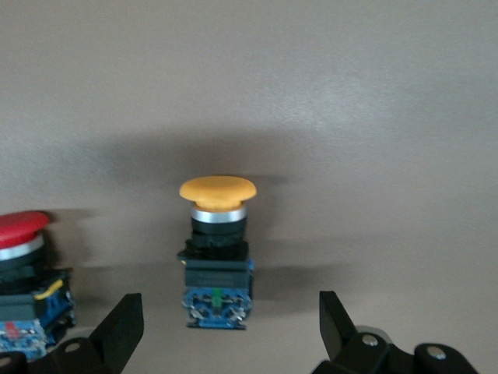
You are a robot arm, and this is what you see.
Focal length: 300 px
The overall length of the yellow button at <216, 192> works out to 4 cm.
